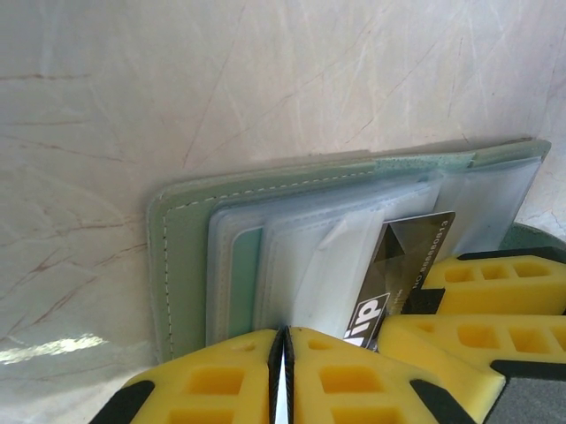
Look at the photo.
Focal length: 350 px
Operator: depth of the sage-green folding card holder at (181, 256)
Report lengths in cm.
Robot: 7.3 cm
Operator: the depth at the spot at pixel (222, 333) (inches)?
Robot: 3.3 in
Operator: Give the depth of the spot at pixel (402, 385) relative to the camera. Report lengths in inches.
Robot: 2.4 in
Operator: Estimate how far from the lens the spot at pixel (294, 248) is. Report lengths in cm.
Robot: 7.9 cm
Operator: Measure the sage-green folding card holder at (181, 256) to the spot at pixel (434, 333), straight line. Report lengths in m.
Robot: 0.081 m
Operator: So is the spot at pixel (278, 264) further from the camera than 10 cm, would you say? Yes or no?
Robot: no
